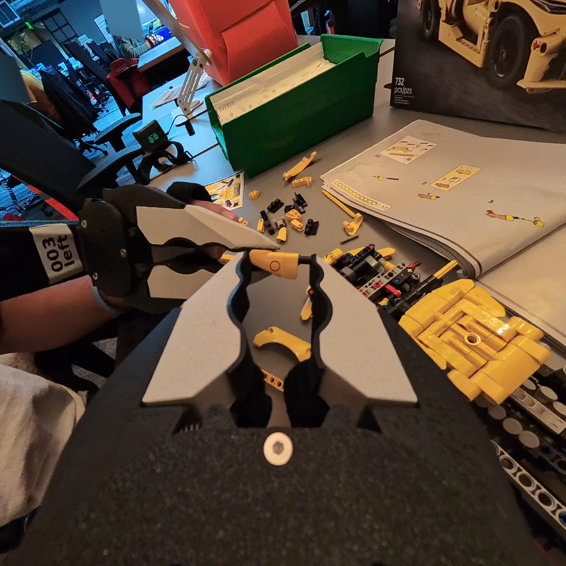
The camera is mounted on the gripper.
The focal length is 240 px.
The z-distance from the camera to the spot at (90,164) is 42 inches.
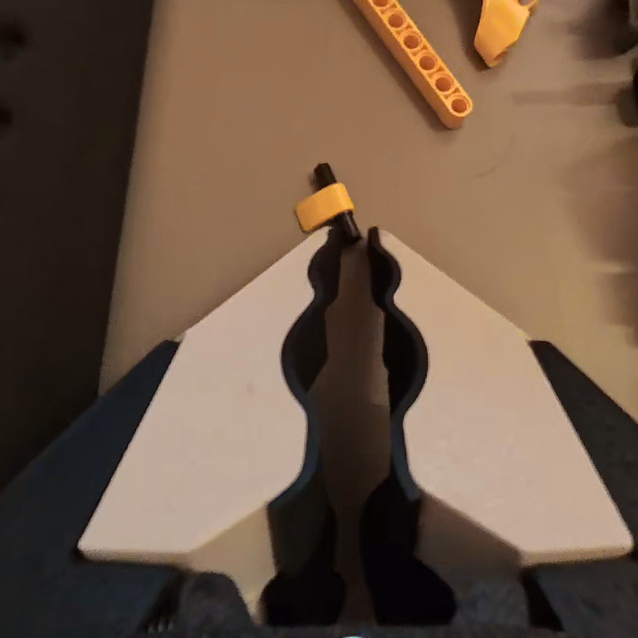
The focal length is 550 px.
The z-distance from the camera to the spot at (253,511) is 3 inches.
